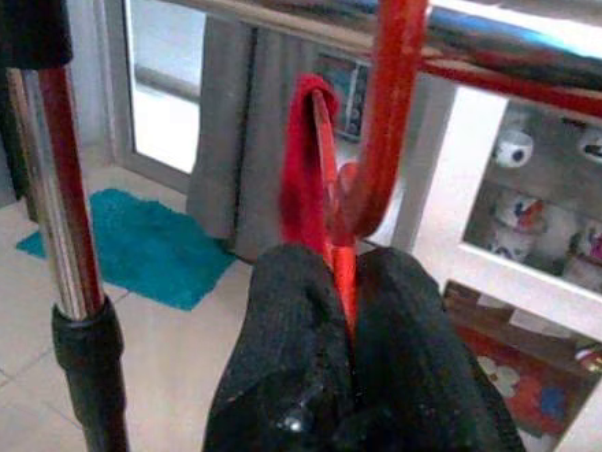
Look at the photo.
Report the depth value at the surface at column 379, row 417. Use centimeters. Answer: ~6cm.
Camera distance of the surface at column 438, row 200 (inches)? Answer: ~29in.
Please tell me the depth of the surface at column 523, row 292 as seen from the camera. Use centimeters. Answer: ~73cm.
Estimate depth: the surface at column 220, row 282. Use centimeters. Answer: ~123cm.
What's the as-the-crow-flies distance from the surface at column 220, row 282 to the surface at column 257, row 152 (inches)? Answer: ~13in.
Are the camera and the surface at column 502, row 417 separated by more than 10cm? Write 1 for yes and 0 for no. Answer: 0
